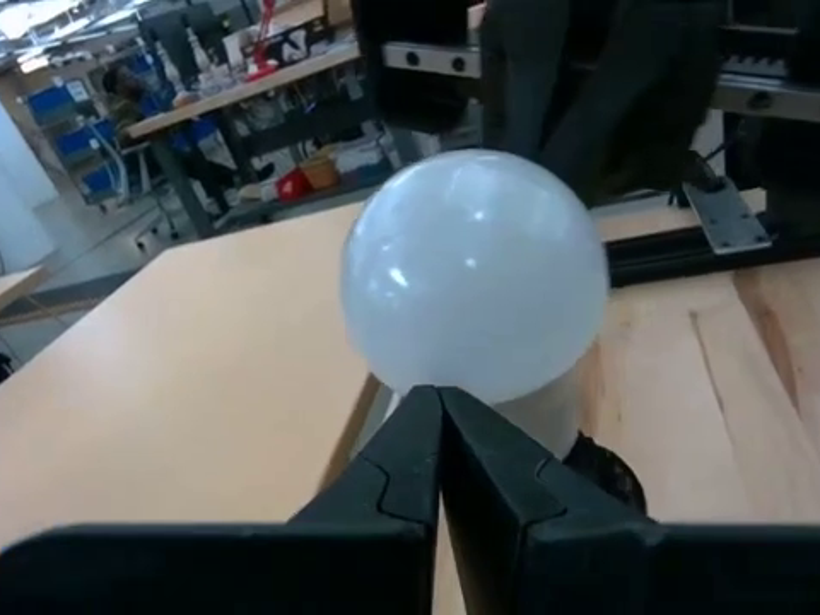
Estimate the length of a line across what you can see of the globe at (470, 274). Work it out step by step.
Actual size ~ 6.1 cm
Endpoints: (344, 258), (606, 292)
Size in the image = sqrt((606 - 344)**2 + (292 - 258)**2) = 264 px
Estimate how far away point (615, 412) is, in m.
0.444
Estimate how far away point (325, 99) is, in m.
2.830
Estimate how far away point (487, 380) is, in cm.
11.8
